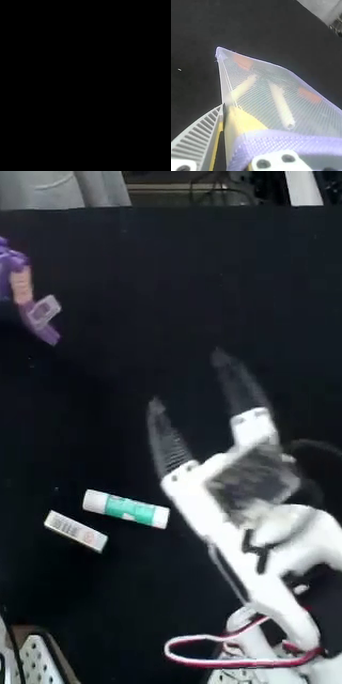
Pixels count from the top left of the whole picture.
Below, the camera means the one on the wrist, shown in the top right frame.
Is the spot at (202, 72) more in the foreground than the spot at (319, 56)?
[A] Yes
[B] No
A
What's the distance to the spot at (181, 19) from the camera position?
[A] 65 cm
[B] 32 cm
B
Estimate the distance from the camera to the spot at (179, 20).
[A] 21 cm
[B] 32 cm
B
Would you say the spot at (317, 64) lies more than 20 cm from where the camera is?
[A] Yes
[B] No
A
